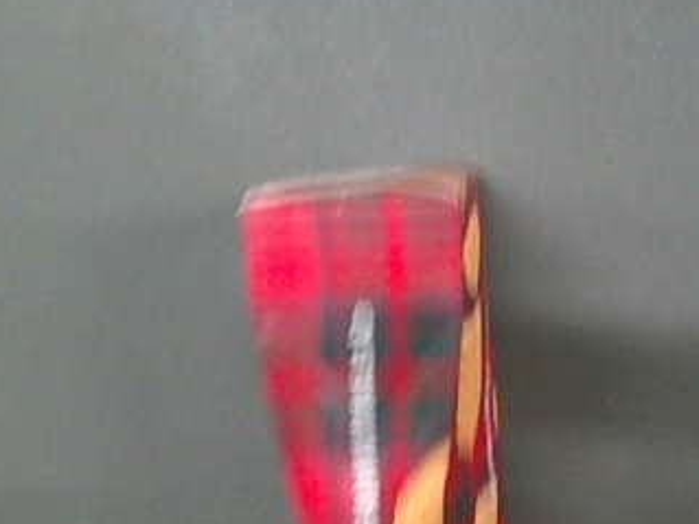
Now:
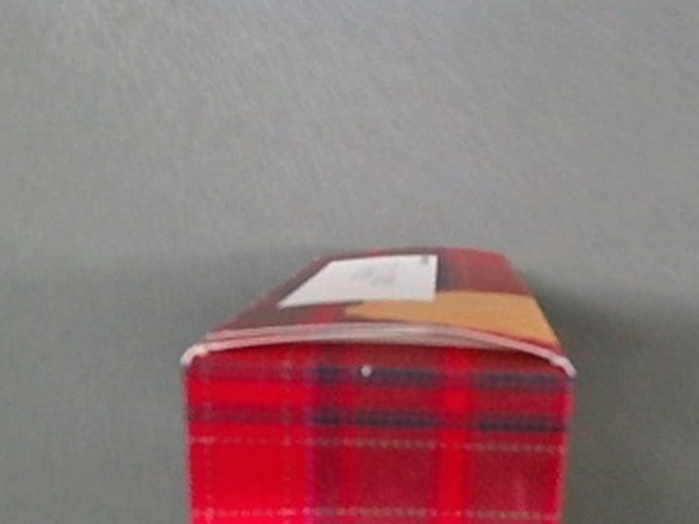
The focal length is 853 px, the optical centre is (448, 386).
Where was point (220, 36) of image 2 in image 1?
[335, 97]
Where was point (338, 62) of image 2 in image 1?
[428, 111]
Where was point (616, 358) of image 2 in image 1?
[665, 339]
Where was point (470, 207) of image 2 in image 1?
[538, 221]
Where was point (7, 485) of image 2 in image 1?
[174, 462]
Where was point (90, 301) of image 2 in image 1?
[238, 311]
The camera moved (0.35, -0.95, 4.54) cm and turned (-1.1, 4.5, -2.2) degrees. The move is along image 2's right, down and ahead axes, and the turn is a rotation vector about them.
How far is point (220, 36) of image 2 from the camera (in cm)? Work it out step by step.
In image 1: (335, 97)
Lens distortion: small
With the camera's turn undone = (335, 97) rotated by (1.1, -4.5, 2.2) degrees = (277, 69)
Shift in x = 277 − 220 = 57 px
Pixels from centre = 277 − 448 = -171 px
Depth = (focal length × move right − pixels from centre × move ahead) ÷ shift = (853 × 0.35 − (-171) × 4.54) ÷ 57 = (298.55 − (-776.34)) ÷ 57 = 1074.89 ÷ 57 = 18.9 cm
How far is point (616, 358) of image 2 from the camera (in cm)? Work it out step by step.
In image 1: (665, 339)
Lens distortion: small
With the camera's turn undone = (665, 339) rotated by (1.1, -4.5, 2.2) degrees = (597, 330)
Shift in y = 330 − 358 = -28 px
Pixels from centre = 330 − 386 = -56 px
Depth = (focal length × move down − pixels from centre × move ahead) ÷ shift = (853 × (-0.95) − (-56) × 4.54) ÷ (-28) = (-810.35 − (-254.24)) ÷ (-28) = -556.11 ÷ (-28) = 19.9 cm
